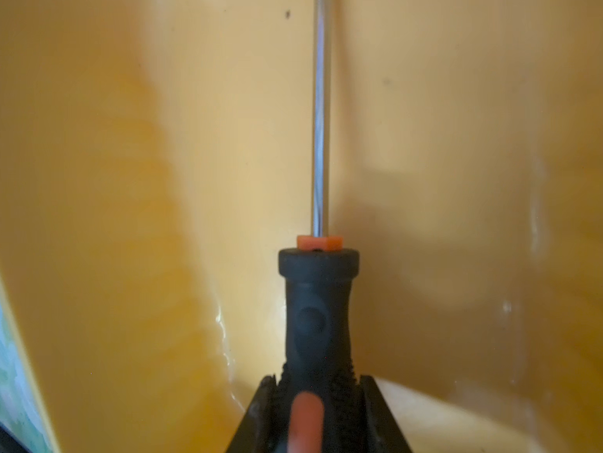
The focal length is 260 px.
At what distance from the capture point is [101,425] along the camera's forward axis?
9.8 cm

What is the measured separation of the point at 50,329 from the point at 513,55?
0.514 feet

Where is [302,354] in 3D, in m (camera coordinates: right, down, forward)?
(0.000, 0.034, 0.074)

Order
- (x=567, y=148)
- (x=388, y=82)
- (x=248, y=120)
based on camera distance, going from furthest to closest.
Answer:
(x=248, y=120)
(x=388, y=82)
(x=567, y=148)

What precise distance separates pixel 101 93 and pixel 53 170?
3.2 cm

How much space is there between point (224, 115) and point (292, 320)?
8.0 centimetres

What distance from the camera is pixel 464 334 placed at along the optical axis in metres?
0.085

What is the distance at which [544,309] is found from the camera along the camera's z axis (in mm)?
71

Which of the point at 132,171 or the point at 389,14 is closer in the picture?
the point at 389,14

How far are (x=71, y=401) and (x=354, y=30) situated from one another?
5.84 inches

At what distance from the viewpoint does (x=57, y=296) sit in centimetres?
9.2

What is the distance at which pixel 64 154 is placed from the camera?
0.096 metres

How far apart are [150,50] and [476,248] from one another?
143 mm

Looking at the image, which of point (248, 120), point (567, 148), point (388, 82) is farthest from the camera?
point (248, 120)

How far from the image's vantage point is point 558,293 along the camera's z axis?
68mm

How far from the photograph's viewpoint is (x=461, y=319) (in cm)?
8.4

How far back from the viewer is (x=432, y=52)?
76 millimetres

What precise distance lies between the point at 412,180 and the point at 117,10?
123 millimetres

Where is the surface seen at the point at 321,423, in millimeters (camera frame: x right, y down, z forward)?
(5, 48, 66)

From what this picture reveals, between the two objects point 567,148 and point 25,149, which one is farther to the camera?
point 25,149

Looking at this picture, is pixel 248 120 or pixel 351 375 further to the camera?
pixel 248 120

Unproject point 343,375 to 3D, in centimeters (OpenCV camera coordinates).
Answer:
(1.2, 4.0, 7.3)

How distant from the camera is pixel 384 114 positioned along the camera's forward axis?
0.085 meters
